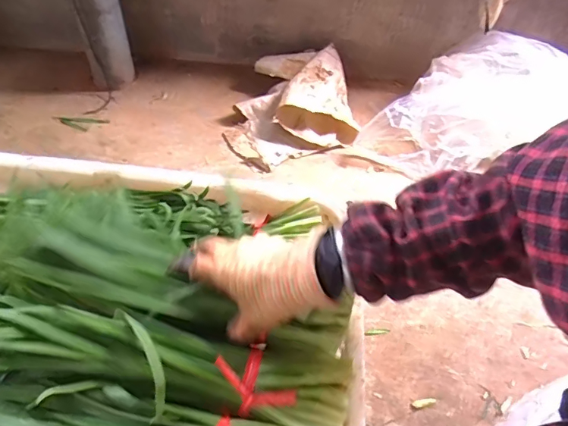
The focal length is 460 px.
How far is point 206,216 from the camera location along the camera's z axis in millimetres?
560

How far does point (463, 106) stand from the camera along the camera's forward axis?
1057 millimetres

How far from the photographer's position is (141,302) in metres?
0.42

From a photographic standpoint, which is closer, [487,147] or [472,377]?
[472,377]

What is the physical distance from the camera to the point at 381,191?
3.625 ft

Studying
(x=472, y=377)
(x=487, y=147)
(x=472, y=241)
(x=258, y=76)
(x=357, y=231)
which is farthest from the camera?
(x=258, y=76)

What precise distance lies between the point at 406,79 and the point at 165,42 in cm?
68.3

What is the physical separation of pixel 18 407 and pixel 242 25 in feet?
3.60

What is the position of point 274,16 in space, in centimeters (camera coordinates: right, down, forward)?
(-2.4, -52.4, 121.5)

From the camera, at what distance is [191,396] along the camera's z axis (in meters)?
0.41

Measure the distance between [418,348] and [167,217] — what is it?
533 millimetres

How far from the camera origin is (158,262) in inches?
18.31

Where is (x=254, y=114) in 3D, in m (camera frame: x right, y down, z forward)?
(-0.075, -0.249, 1.157)

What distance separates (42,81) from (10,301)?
1.03 m

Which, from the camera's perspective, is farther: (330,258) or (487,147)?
(487,147)

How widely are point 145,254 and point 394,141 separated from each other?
0.78 m

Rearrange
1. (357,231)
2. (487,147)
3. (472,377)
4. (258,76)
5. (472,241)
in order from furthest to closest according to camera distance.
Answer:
(258,76), (487,147), (472,377), (357,231), (472,241)

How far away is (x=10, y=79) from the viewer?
1275mm

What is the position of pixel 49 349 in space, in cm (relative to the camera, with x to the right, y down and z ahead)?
(-20.1, 11.7, 39.0)

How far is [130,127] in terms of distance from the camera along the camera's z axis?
1.17 m

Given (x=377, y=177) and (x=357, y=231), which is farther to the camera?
(x=377, y=177)

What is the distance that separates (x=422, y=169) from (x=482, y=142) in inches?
5.88

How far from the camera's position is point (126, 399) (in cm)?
38.3
